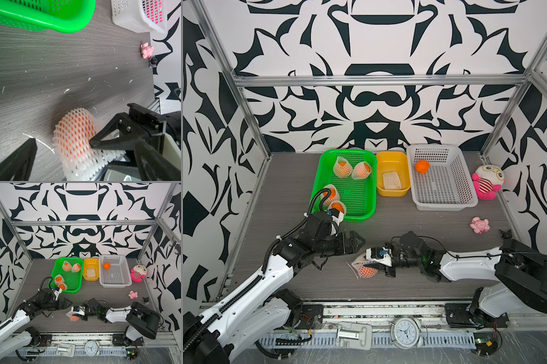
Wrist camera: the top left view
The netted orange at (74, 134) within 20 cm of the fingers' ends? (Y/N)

Y.

